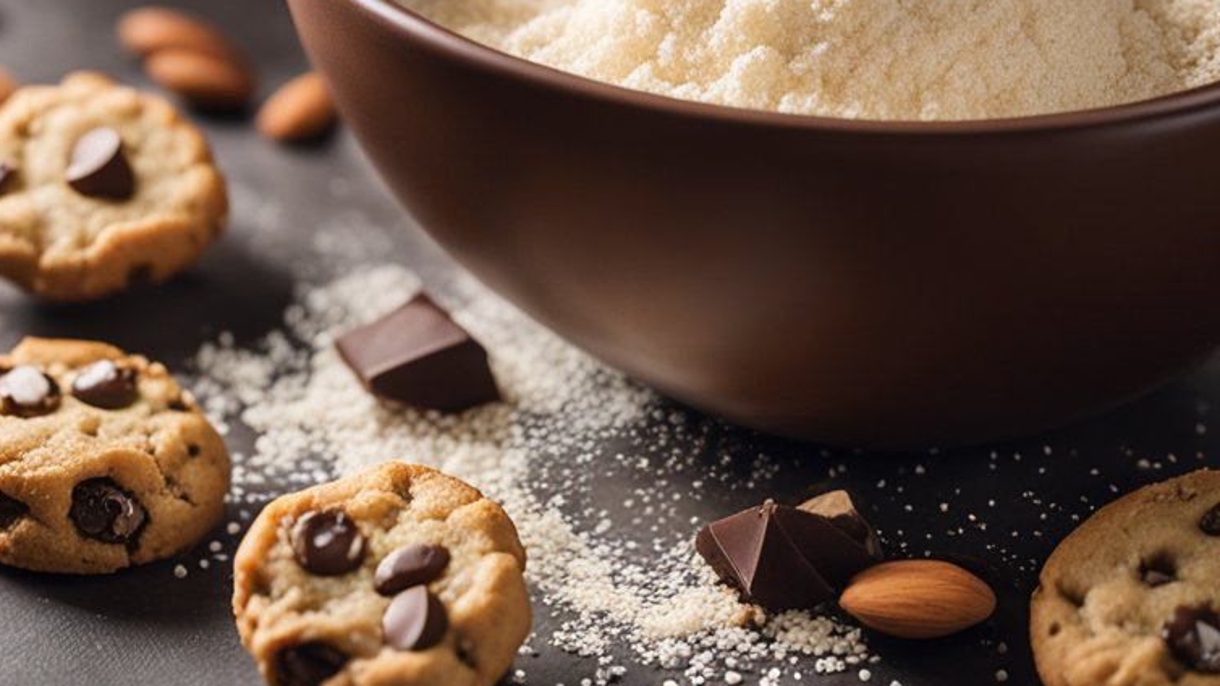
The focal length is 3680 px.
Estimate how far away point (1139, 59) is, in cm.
53.2
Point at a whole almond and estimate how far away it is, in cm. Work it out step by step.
Position in the image: (918, 597)
Opposite edges: (837, 597), (994, 601)
Size in pixels = sqrt((994 - 837)^2 + (601 - 597)^2) = 157 px
Actual size: about 2.2 cm
Depth = focal length * actual size / size in pixels = 3680 * 2.2 / 157 = 51.6 cm
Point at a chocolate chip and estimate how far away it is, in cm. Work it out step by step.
Position in the image: (419, 358)
Opposite edges: (338, 337), (494, 384)
Size in pixels = sqrt((494 - 338)^2 + (384 - 337)^2) = 163 px
Actual size: about 2.4 cm
Depth = focal length * actual size / size in pixels = 3680 * 2.4 / 163 = 54.2 cm
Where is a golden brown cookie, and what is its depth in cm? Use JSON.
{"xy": [73, 458], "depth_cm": 52.1}
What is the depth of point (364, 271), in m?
0.591
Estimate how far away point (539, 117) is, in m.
0.501
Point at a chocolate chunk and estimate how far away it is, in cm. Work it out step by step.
Position in the image: (783, 555)
Opposite edges: (694, 546), (872, 562)
Size in pixels = sqrt((872 - 694)^2 + (562 - 546)^2) = 179 px
Actual size: about 2.5 cm
Depth = focal length * actual size / size in pixels = 3680 * 2.5 / 179 = 51.4 cm
